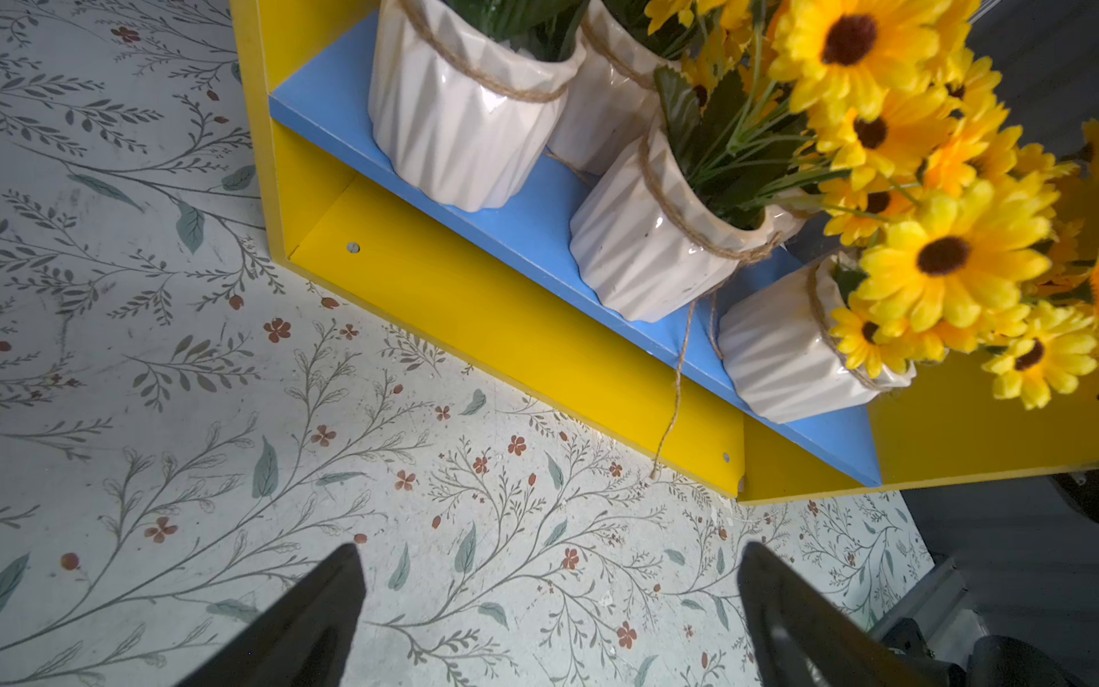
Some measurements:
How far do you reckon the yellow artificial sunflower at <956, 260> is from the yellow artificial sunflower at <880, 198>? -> 1.5 inches
